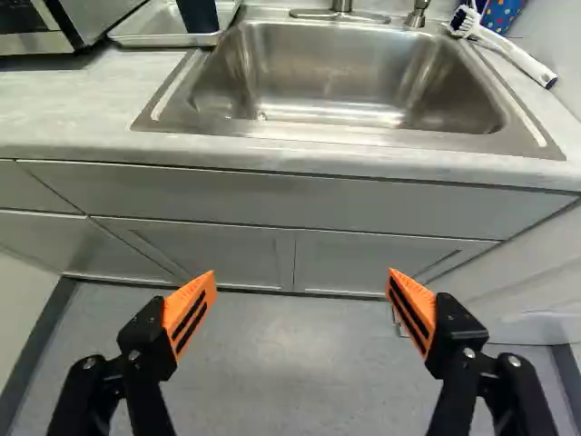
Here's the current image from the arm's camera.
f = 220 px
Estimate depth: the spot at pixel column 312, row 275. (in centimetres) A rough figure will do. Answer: 75 centimetres
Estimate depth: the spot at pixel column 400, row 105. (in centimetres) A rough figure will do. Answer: 65 centimetres
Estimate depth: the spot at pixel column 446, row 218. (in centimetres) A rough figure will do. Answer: 40 centimetres
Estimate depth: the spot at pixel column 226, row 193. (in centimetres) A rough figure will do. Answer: 36 centimetres
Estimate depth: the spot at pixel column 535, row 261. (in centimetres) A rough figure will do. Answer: 43 centimetres
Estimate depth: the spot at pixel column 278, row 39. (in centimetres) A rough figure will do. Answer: 55 centimetres
